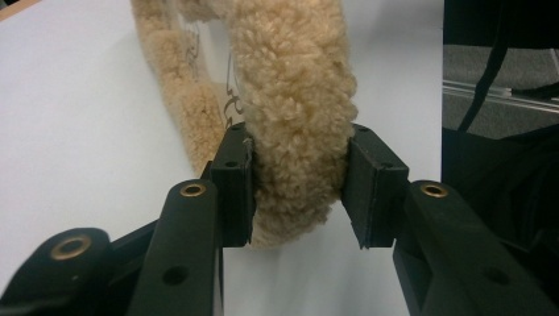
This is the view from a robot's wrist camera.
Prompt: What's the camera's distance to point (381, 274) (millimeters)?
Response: 140 mm

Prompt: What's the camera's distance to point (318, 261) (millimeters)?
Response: 146 mm

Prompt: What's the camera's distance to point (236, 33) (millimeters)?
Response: 85 mm

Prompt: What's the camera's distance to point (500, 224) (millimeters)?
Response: 208 mm

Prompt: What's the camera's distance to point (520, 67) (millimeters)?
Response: 1166 mm

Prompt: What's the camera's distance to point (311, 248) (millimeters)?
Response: 151 mm

